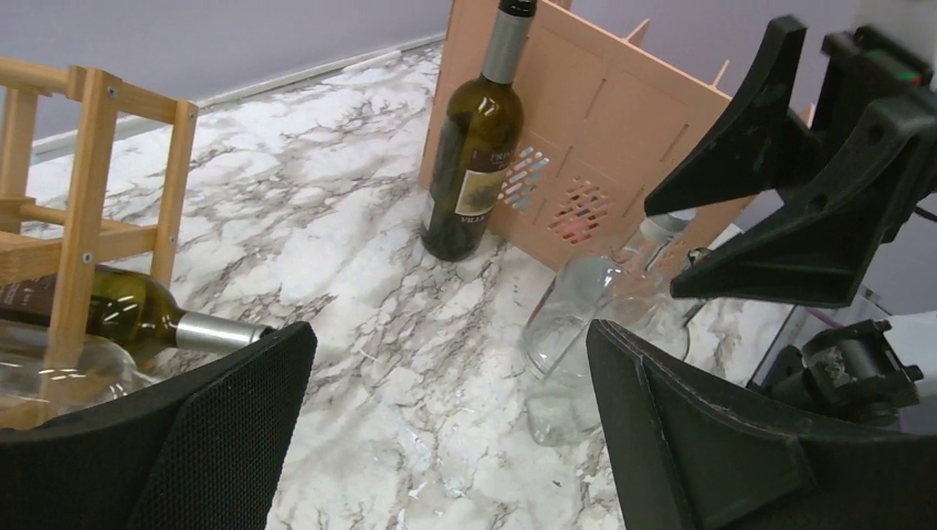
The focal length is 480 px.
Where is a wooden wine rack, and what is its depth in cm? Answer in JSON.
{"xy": [98, 240], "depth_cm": 30.5}
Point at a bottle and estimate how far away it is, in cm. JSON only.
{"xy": [483, 124], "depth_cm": 41.9}
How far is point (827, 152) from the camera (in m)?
0.233
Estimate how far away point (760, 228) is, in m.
0.225
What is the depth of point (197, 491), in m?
0.084
